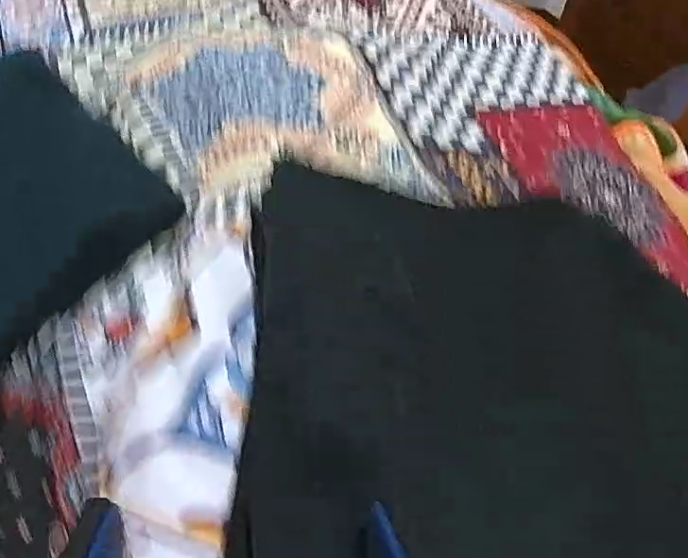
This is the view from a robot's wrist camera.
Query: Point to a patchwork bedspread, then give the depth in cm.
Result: 243,69, 38 cm
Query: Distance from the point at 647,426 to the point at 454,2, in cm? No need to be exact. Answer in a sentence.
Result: The vector from the point at 454,2 to the point at 647,426 has a length of 52 cm.
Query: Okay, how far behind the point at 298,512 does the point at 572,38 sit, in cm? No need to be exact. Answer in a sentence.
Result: Taking the point at 298,512 as the reference, the point at 572,38 is farther away by 204 cm.
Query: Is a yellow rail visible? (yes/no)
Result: no
